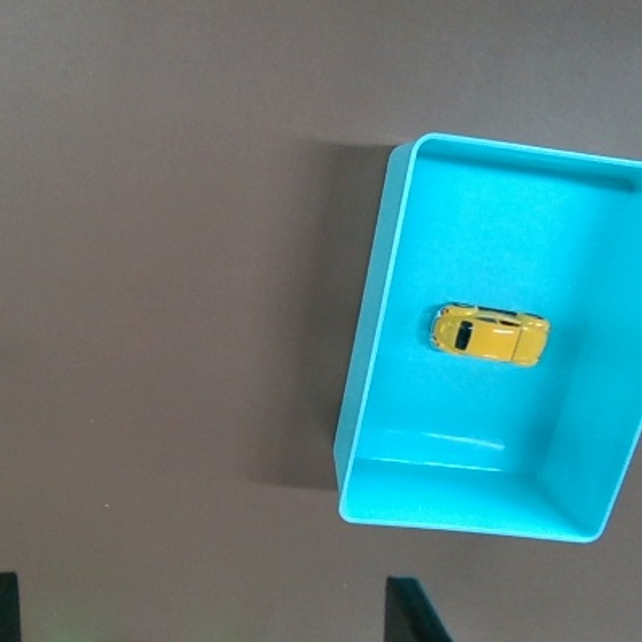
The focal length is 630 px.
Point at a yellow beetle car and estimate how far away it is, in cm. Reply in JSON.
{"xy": [465, 329], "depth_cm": 55.8}
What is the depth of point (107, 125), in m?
0.517
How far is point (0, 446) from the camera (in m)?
0.616
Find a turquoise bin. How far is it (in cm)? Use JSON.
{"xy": [455, 442], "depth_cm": 62.8}
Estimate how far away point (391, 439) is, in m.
0.625
